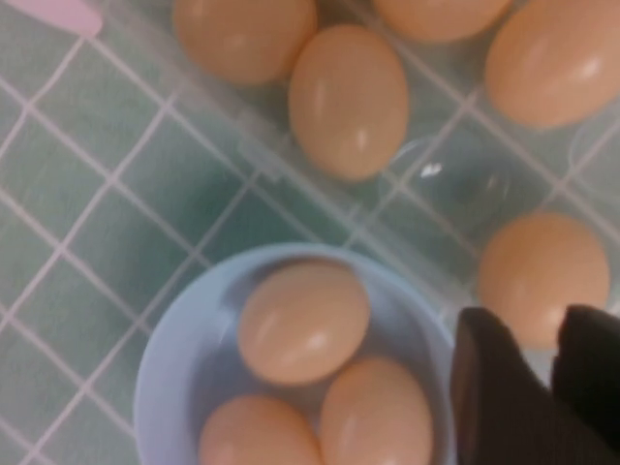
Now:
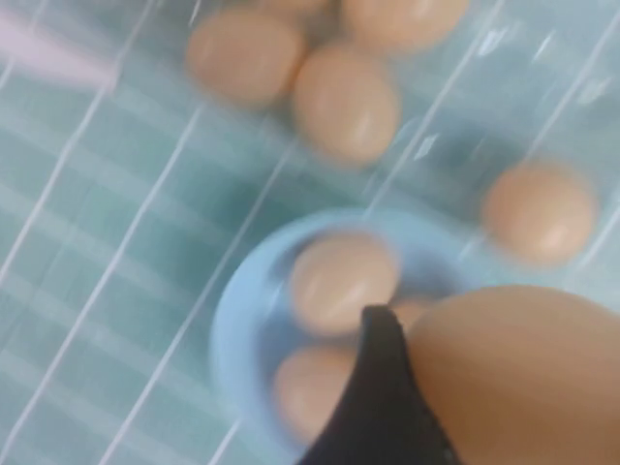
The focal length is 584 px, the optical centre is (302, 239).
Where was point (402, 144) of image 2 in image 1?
[399, 171]
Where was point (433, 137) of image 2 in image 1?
[436, 168]
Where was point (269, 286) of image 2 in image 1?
[224, 310]
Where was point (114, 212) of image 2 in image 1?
[62, 199]
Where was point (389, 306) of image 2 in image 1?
[352, 362]
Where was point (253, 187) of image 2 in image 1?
[222, 194]
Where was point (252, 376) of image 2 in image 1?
[185, 414]
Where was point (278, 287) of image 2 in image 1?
[233, 314]
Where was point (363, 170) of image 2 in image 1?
[351, 194]
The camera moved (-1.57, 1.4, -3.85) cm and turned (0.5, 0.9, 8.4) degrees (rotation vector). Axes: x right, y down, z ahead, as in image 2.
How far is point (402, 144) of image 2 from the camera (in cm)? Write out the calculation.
In image 1: (399, 171)
Lens distortion: small
Corrected for the turn = (399, 171) rotated by (-0.5, -0.9, -8.4) degrees = (379, 164)
Disparity in x = 379 - 402 = -23 px
Pixels from centre = 379 - 302 = 77 px
Depth = (focal length * move right - pixels from centre * move ahead) / disparity = (584 * (-1.57) - 77 * (-3.85)) / (-23) = (-916.88 - (-296.45)) / (-23) = -620.43 / (-23) = 27.0 cm
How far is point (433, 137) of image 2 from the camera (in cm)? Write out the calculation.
In image 1: (436, 168)
Lens distortion: small
Corrected for the turn = (436, 168) rotated by (-0.5, -0.9, -8.4) degrees = (415, 155)
Disparity in x = 415 - 433 = -18 px
Pixels from centre = 415 - 302 = 113 px
Depth = (focal length * move right - pixels from centre * move ahead) / disparity = (584 * (-1.57) - 113 * (-3.85)) / (-18) = (-916.88 - (-435.05)) / (-18) = -481.83 / (-18) = 26.8 cm
